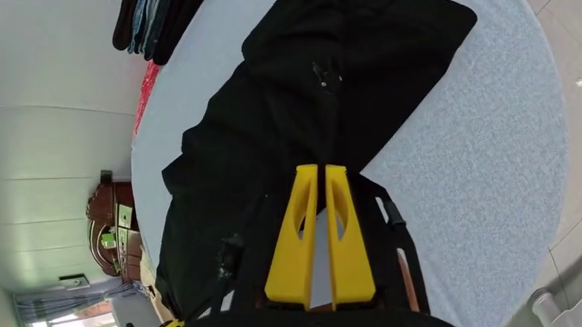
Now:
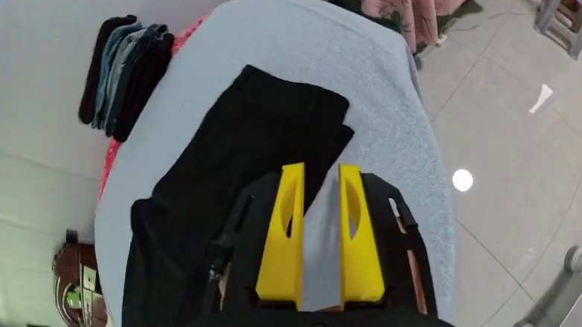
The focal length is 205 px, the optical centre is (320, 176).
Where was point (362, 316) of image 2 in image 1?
on the gripper
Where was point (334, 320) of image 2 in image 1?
on the gripper
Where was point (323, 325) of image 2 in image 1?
on the gripper
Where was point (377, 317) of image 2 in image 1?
on the gripper
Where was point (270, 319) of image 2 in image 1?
on the gripper
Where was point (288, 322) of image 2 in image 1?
on the gripper
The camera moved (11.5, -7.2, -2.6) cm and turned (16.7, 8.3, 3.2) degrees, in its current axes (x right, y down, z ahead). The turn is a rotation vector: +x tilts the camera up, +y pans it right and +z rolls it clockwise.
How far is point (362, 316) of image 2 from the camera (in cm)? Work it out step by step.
Match in image 1: it moves with the camera, so can't triangulate
Estimated depth ≈ 4.8 cm
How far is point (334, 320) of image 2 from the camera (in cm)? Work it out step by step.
Match in image 1: it moves with the camera, so can't triangulate
Estimated depth ≈ 4.8 cm
